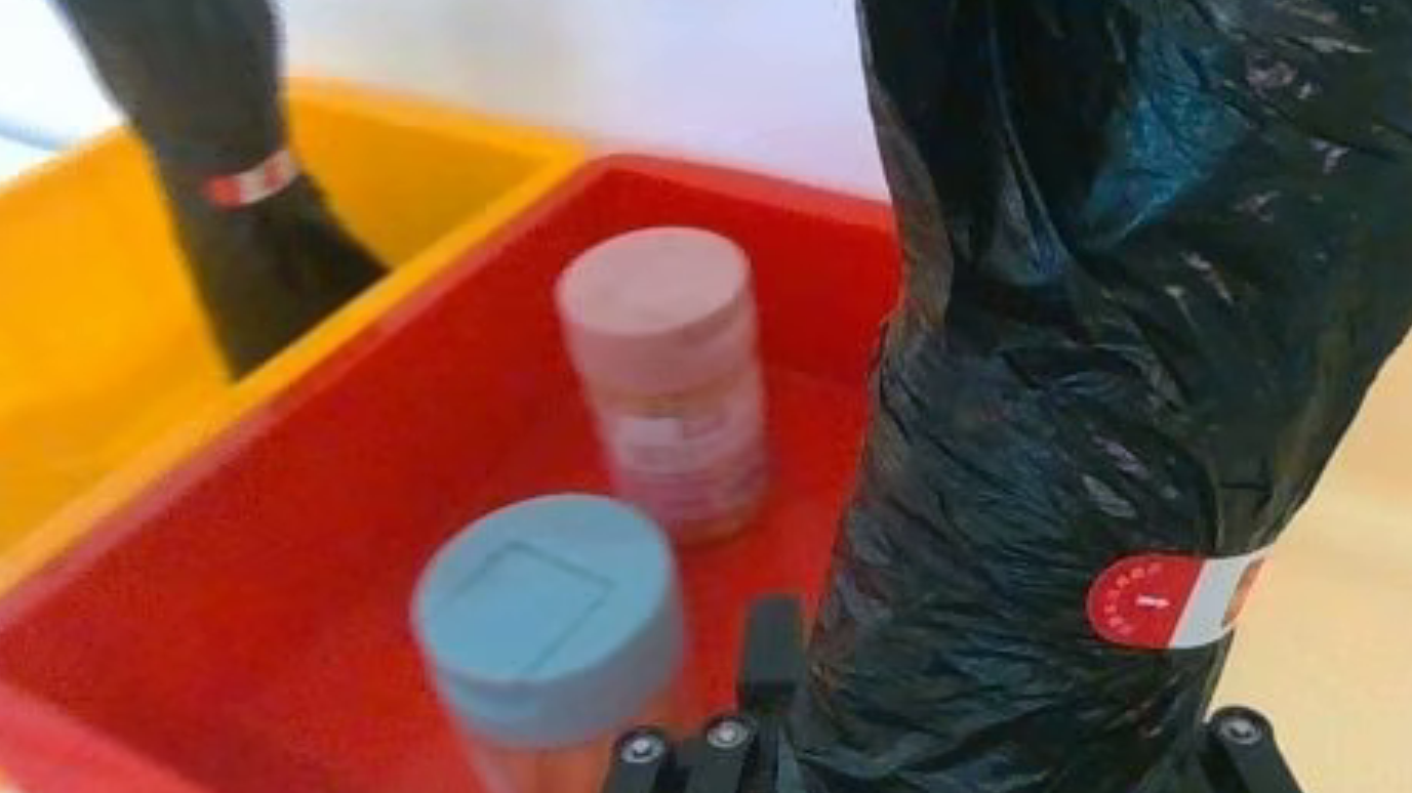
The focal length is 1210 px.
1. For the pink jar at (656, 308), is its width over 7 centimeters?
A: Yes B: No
B
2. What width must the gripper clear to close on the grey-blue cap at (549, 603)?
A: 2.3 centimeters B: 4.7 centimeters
B
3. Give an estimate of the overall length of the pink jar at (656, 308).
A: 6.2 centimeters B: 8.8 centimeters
B
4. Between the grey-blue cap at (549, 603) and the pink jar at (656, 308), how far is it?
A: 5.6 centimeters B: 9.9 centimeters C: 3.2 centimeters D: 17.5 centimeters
B
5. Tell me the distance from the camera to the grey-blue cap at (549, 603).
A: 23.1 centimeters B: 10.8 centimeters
A
